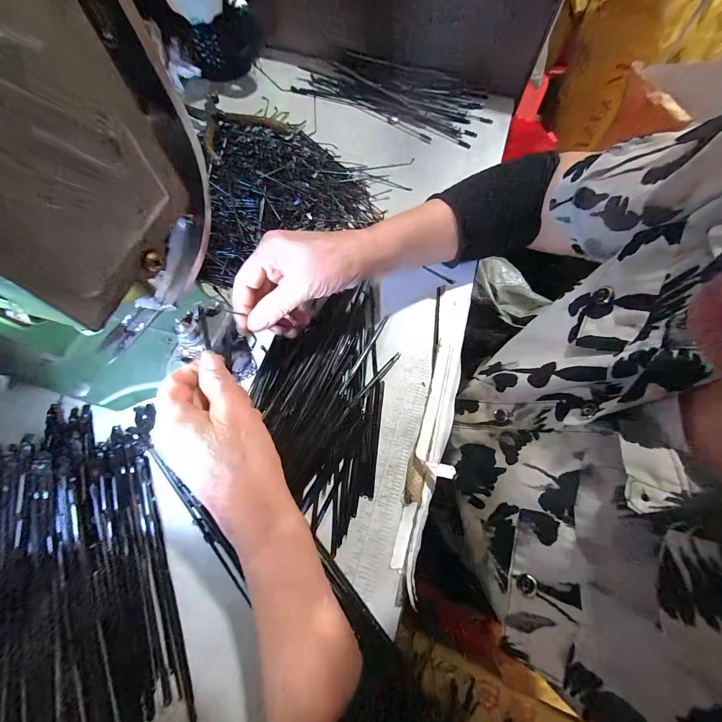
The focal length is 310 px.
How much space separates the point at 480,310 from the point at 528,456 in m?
0.411

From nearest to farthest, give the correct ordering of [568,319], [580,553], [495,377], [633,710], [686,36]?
[633,710], [580,553], [568,319], [495,377], [686,36]

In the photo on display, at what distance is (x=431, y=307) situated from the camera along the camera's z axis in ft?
1.054

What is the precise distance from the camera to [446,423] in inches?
11.07

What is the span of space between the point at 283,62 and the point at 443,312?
452 millimetres

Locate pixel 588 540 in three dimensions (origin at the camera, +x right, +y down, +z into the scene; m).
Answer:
(0.127, 0.100, 0.174)

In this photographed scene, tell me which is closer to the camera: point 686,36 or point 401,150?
point 401,150

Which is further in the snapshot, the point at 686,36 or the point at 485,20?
the point at 686,36

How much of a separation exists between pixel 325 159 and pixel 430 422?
0.342m

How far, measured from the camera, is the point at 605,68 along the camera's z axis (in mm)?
1103

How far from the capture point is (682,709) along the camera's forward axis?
0.396ft

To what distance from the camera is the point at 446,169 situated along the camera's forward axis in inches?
15.76

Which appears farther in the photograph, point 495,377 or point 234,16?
point 234,16

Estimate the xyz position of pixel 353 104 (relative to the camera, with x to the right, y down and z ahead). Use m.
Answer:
(-0.011, -0.358, 0.436)

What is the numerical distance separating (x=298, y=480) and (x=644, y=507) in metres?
0.216

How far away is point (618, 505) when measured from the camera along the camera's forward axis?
17.0 centimetres

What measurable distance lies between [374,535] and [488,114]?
1.768 ft

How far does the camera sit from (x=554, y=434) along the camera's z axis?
229mm

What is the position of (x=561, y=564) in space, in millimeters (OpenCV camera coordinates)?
(116, 118, 180)

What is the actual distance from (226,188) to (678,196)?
1.267ft

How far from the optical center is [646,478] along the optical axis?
0.531 feet

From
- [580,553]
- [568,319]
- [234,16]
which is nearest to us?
[580,553]

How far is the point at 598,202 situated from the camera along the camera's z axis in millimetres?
241
